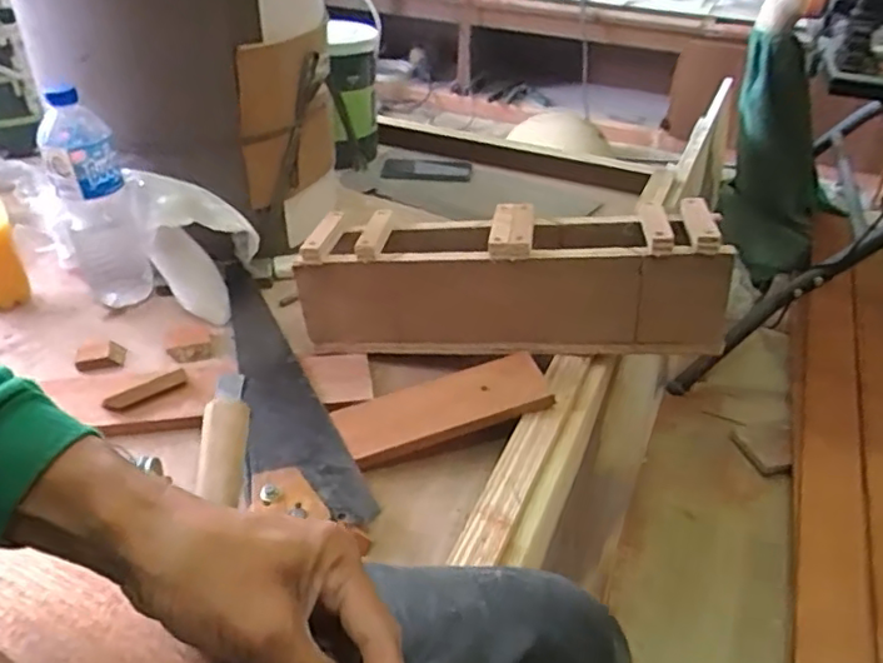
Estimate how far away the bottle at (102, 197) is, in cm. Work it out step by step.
Edge pixels: (57, 87), (126, 307)
Actual span ≈ 27.1 cm
Span in pixels = √((126 - 57)² + (307 - 87)²) = 231 px
Focal length ≈ 710 px
Depth = focal length × actual span / span in pixels = 710 × 27.1 / 231 = 83.3 cm
